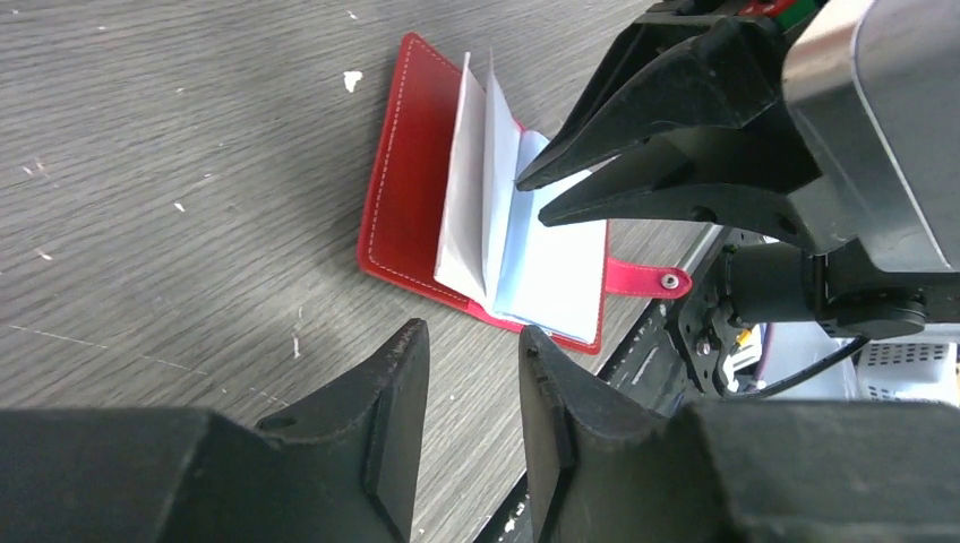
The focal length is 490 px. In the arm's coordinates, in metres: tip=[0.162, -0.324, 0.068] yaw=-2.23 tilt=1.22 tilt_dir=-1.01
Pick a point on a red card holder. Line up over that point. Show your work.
Red card holder: at (408, 180)
Going straight down, the gripper lands at: (471, 333)
Offset right in the image ≈ 0.000 m
Offset up in the image ≈ 0.061 m
Image right, in the arm's axes = (cos(yaw), sin(yaw)) = (cos(-2.23), sin(-2.23)) = (-0.612, -0.790)
Image up, in the arm's axes = (-sin(yaw), cos(yaw)) = (0.790, -0.612)
Move = offset right × image right + offset up × image up = 0.000 × (-0.612, -0.790) + 0.061 × (0.790, -0.612) = (0.048, -0.037) m
New position = tip + move = (0.162, -0.324) + (0.048, -0.037) = (0.210, -0.361) m
Distance to move = √(0.048² + (-0.037)²) = 0.061 m
Lined up before the move (within 0.02 m)? 0.061 ≥ 0.02, so no
